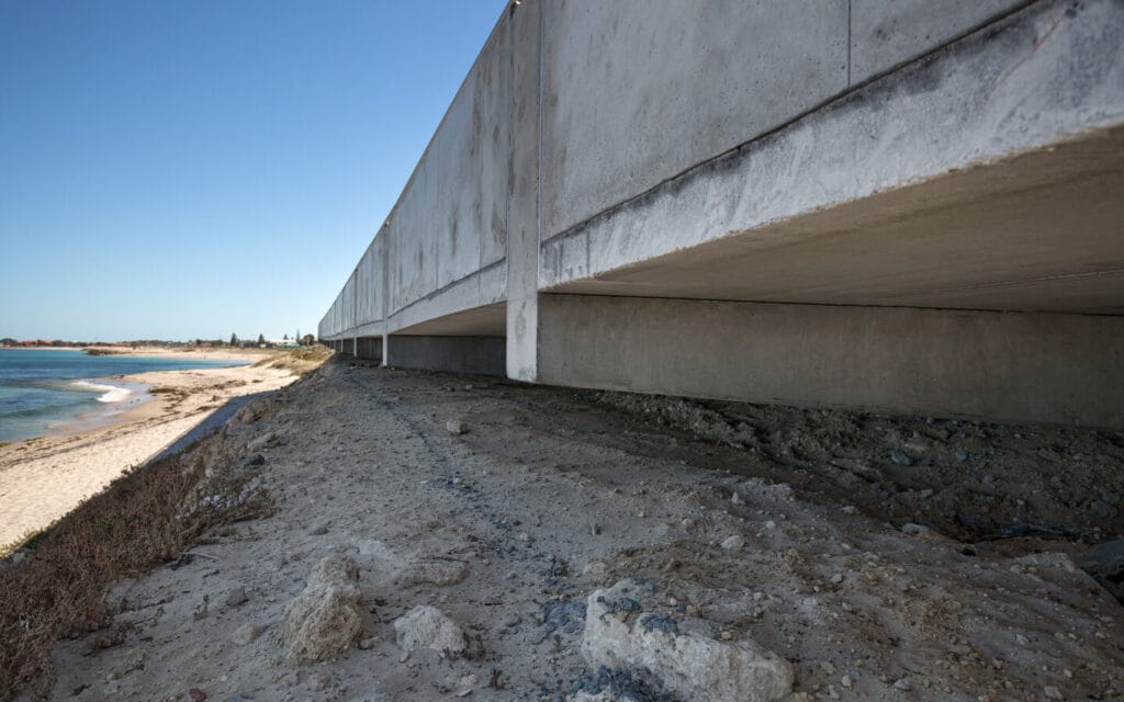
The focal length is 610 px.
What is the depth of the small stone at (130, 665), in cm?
310.9
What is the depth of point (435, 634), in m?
2.762
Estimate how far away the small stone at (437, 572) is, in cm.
337.9
